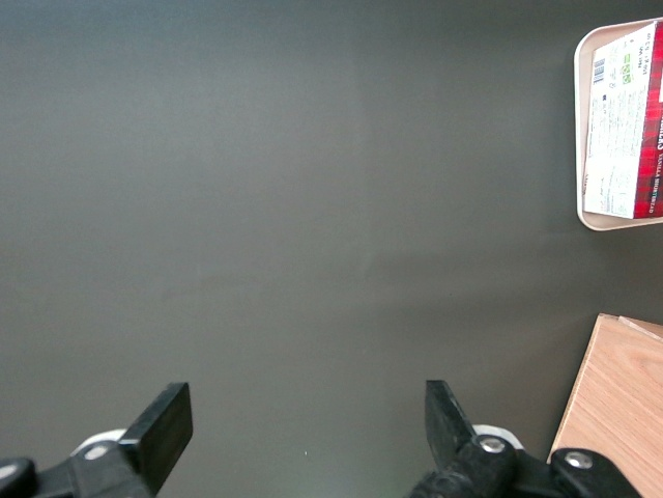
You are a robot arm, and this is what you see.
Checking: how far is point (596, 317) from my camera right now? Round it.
58 cm
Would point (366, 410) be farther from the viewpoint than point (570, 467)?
Yep
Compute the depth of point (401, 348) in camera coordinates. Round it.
60 cm
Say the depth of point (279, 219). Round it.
56 cm
